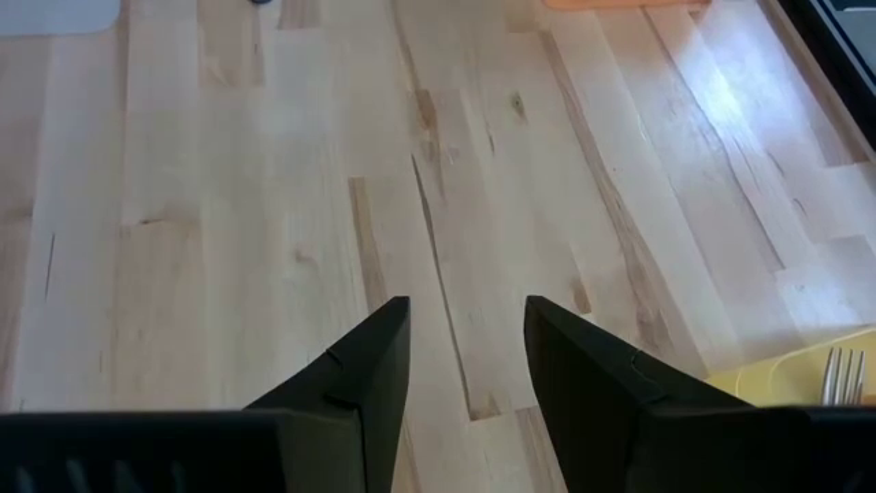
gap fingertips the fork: 0.29m
